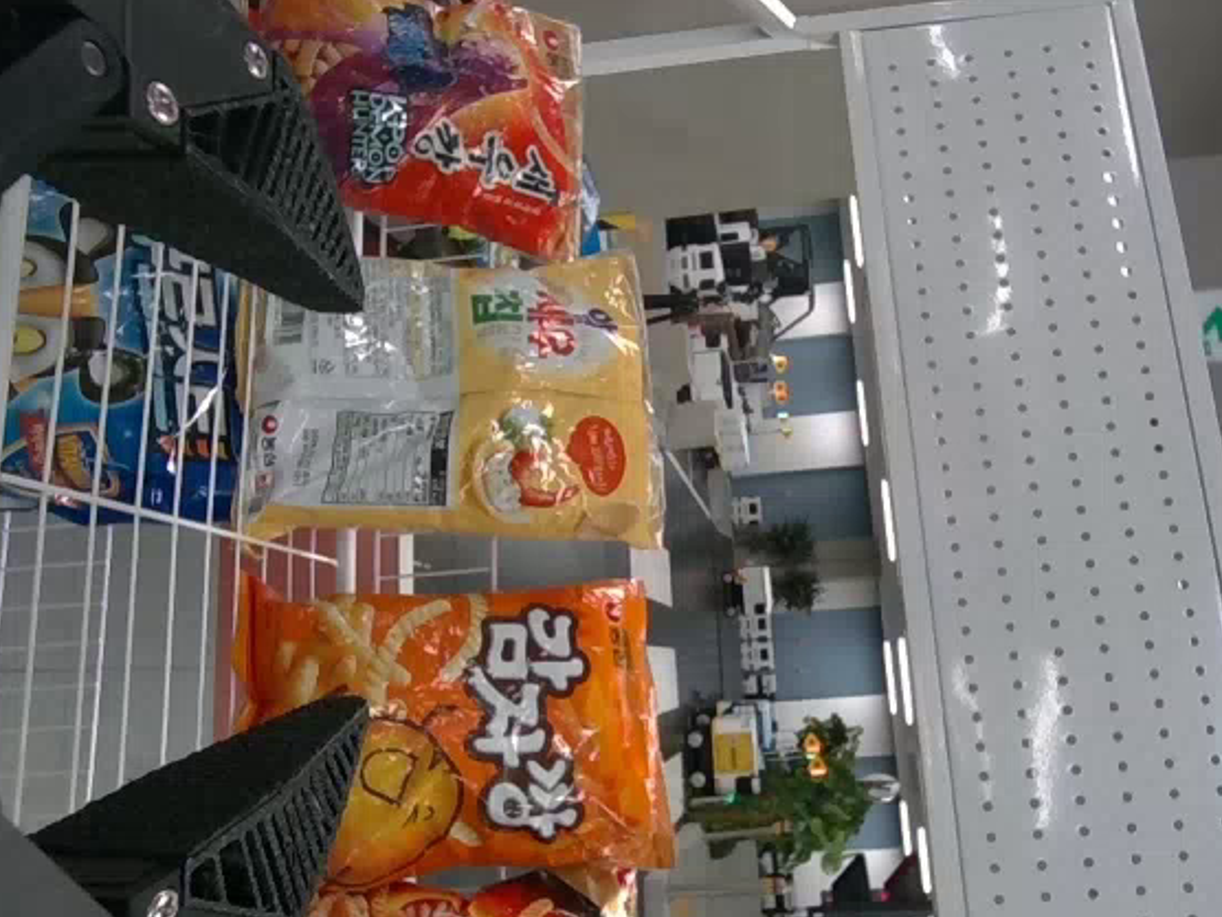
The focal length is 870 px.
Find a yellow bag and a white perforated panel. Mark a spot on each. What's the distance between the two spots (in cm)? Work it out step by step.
Yellow bag: pixel (458, 407), depth: about 47.0 cm
White perforated panel: pixel (1060, 506), depth: about 49.7 cm
Offset across the image: about 34.3 cm
Depth offset = 49.7 - 47.0 = 2.7 cm
Total distance = sqrt(offset across the image^2 + depth offset^2) = sqrt(34.3^2 + 2.7^2) = 34.4 cm
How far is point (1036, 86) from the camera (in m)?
0.547
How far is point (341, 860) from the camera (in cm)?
41.7
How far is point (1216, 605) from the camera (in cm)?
47.7
